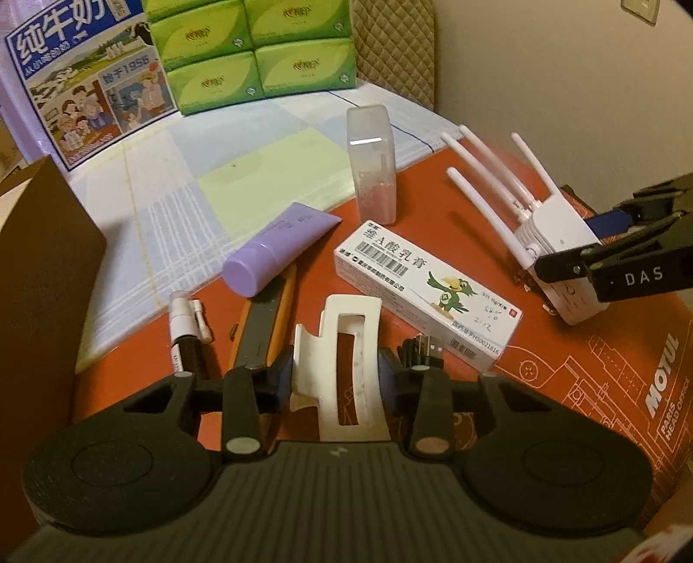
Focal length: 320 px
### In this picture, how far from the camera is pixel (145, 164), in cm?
Somewhere near 34.5 cm.

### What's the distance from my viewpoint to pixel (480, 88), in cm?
Looks like 70.3 cm.

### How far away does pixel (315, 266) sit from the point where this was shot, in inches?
The depth is 9.4 in.

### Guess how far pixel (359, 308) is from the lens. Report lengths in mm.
That's 167 mm.

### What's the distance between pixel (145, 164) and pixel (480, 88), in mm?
It's about 807 mm.

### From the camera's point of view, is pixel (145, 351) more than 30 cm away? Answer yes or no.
no

